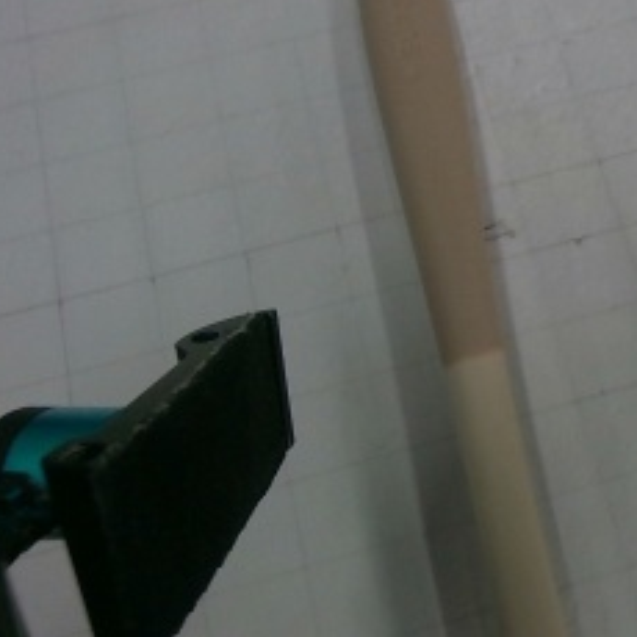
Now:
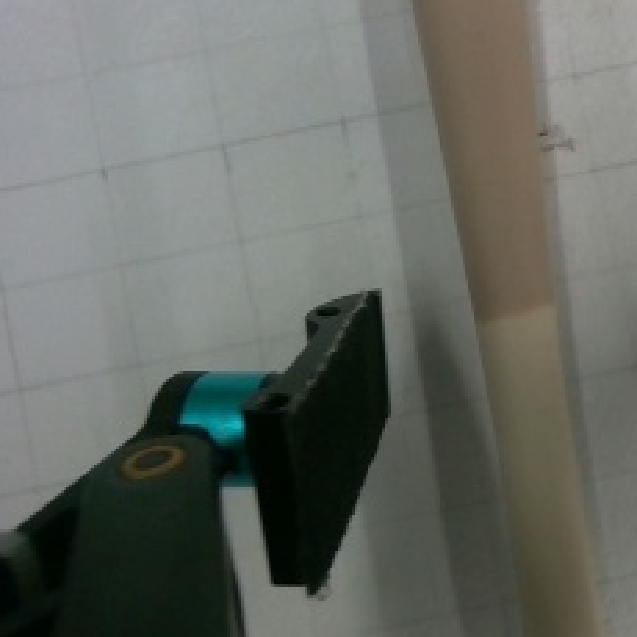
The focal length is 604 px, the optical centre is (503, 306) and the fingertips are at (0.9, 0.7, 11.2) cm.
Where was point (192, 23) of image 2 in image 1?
[222, 166]
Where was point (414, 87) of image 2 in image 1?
[390, 199]
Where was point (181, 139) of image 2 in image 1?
[213, 250]
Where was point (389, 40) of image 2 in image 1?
[370, 167]
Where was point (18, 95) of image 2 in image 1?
[89, 226]
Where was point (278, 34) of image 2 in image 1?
[287, 169]
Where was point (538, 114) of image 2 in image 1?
[485, 213]
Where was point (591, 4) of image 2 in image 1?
[520, 131]
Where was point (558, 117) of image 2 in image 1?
[501, 214]
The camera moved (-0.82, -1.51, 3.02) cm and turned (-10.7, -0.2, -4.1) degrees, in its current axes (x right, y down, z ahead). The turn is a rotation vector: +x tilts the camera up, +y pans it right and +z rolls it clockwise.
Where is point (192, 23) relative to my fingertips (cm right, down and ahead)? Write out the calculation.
In image 1: (222, 166)
Lens distortion: small
With the camera's turn undone = (222, 166) rotated by (10.7, 0.2, 4.1) degrees = (221, 19)
Disparity in x = 221 − 192 = 29 px
Pixels from centre = 221 − 503 = -282 px
Depth = (focal length × move right − pixels from centre × move ahead) / disparity = (604 × (-0.82) − (-282) × 3.02) / 29 = (-495.28 − (-851.64)) / 29 = 356.36 / 29 = 12.3 cm
Right of the camera = (x − centre x) × depth / focal length = (192 − 503) × 12.3 / 604 = -6.3 cm
Down from the camera = (y − centre y) × depth / focal length = (23 − 306) × 12.3 / 604 = -5.8 cm
Offset = (right, down, depth) − fingertips = (-6.3, -5.8, 12.3) − (0.9, 0.7, 11.2) = (-7.2, -6.5, 1.1) cm
Between the fingers? no
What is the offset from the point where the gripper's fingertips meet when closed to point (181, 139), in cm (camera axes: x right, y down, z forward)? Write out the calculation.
In image 1: (213, 250)
Lens distortion: small
With the camera's turn undone = (213, 250) rotated by (10.7, 0.2, 4.1) degrees = (213, 111)
Disparity in x = 213 − 181 = 32 px
Pixels from centre = 213 − 503 = -290 px
Depth = (focal length × move right − pixels from centre × move ahead) / disparity = (604 × (-0.82) − (-290) × 3.02) / 32 = (-495.28 − (-875.8)) / 32 = 380.52 / 32 = 11.9 cm
Right of the camera = (x − centre x) × depth / focal length = (181 − 503) × 11.9 / 604 = -6.3 cm
Down from the camera = (y − centre y) × depth / focal length = (139 − 306) × 11.9 / 604 = -3.3 cm
Offset = (right, down, depth) − fingertips = (-6.3, -3.3, 11.9) − (0.9, 0.7, 11.2) = (-7.2, -4.0, 0.7) cm
Between the fingers? no
